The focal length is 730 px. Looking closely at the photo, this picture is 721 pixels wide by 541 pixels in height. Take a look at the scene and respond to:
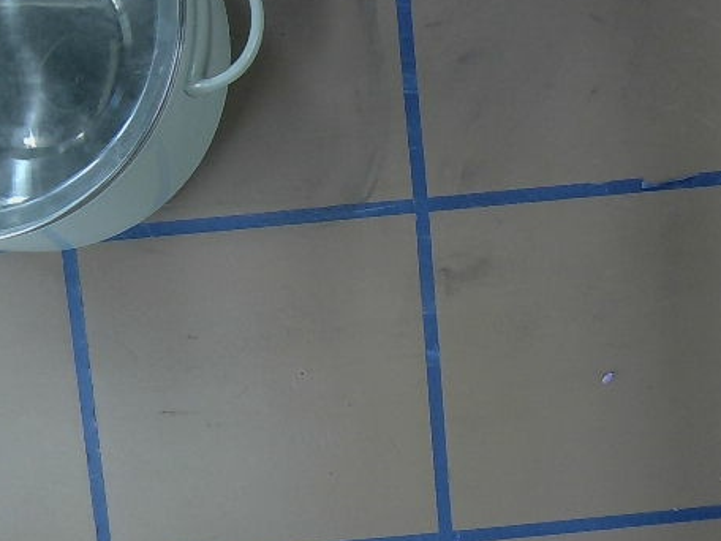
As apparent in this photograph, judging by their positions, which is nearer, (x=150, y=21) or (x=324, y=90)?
(x=150, y=21)

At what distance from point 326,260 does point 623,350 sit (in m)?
0.218

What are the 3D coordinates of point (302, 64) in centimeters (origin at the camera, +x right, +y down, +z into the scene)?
(-3.9, -13.8, 49.7)

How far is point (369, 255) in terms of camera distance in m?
0.505

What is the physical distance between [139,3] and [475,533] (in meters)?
0.411

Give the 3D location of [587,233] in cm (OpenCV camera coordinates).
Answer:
(15.7, -2.6, 50.4)

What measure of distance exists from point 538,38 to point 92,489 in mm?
440

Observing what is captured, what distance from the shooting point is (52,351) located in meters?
0.510

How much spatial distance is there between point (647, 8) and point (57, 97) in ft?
1.261

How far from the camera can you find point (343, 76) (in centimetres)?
49.7

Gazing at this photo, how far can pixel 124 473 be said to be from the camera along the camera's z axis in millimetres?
515

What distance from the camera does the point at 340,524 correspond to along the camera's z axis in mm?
517

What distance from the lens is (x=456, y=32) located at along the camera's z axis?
1.625ft

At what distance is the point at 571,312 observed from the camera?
1.665 feet

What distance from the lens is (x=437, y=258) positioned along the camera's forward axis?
0.505 m

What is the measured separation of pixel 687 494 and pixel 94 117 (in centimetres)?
47.3

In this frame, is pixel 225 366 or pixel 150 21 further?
pixel 225 366

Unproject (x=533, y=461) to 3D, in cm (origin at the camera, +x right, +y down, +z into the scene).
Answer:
(12.4, 13.6, 51.4)

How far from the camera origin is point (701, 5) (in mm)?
494

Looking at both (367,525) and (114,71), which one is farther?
(367,525)

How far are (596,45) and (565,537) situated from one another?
34.5cm
